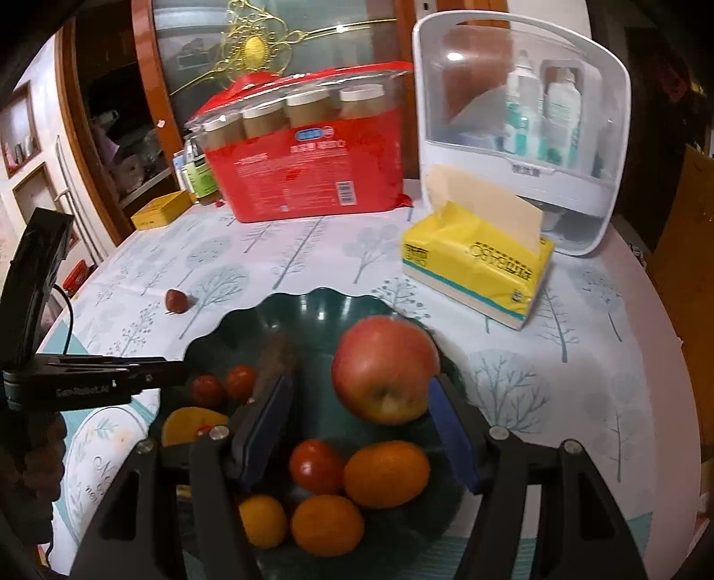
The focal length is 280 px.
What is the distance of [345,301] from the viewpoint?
0.233 metres

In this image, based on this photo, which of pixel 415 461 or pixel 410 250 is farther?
pixel 410 250

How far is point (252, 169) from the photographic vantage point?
33.3 cm

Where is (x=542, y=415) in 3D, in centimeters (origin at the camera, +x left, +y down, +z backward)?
(-13.8, 8.1, -16.0)

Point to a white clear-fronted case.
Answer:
(522, 133)

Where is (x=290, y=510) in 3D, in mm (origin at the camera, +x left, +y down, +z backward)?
(44, 130, -135)

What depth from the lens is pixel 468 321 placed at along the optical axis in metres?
0.230

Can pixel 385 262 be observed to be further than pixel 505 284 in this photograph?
Yes

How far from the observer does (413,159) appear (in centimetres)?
42.7

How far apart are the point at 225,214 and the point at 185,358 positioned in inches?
14.75

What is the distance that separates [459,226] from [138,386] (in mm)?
277

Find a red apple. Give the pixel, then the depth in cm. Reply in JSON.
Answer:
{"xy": [385, 367], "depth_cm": 14.3}

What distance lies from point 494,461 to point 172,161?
0.936 metres

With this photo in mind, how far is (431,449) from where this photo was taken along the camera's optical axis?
5.88 inches

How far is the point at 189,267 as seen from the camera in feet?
1.180

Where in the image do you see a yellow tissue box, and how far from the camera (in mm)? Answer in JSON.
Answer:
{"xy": [477, 263], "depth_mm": 209}

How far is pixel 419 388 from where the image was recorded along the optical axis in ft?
0.475

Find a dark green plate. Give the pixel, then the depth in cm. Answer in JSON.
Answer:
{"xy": [312, 312], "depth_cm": 23.7}

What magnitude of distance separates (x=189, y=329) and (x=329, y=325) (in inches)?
6.78

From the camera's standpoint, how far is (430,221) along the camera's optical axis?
25.2cm
